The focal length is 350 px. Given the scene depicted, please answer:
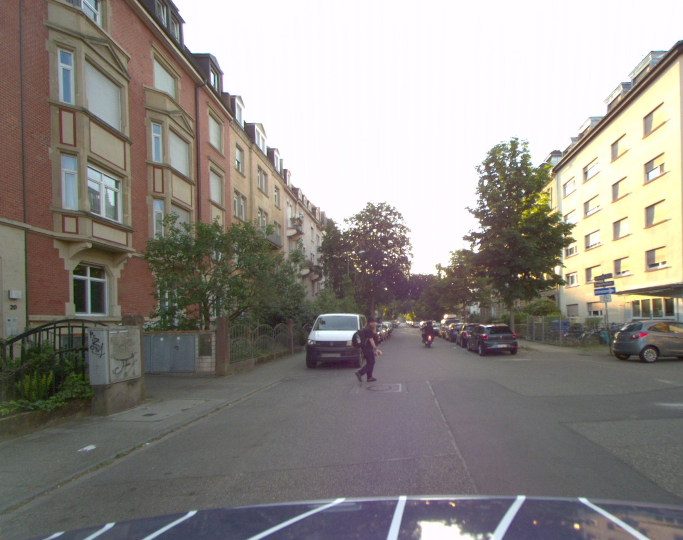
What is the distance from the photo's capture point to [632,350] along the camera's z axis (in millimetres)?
10288

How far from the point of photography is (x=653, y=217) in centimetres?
1920

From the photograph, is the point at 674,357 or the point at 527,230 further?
the point at 527,230

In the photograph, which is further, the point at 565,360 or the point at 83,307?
the point at 83,307

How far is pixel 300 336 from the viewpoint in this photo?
18865 mm

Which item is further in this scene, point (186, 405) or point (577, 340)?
point (577, 340)

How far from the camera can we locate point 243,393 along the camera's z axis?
28.9 feet

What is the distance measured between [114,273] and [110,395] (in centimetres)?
1067

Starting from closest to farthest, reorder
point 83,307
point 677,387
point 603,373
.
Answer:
1. point 677,387
2. point 603,373
3. point 83,307

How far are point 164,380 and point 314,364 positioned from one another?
4.31 m

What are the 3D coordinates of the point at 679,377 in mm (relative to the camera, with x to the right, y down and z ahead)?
(9118, 2802, 7679)

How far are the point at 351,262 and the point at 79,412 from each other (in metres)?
34.3

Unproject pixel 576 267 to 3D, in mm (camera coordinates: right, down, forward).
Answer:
(20983, -392, 28281)

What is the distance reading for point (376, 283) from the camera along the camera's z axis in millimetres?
37496

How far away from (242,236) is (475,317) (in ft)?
121

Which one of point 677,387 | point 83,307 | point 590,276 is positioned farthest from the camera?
point 590,276

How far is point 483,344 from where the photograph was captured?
1459 cm

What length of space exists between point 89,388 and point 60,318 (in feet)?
28.3

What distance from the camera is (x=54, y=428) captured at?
5893 mm

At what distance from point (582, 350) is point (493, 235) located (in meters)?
7.32

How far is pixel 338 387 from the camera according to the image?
9.06m

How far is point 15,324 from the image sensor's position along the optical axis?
471 inches

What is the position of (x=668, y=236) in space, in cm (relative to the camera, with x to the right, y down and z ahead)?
(1901, -213, 1777)
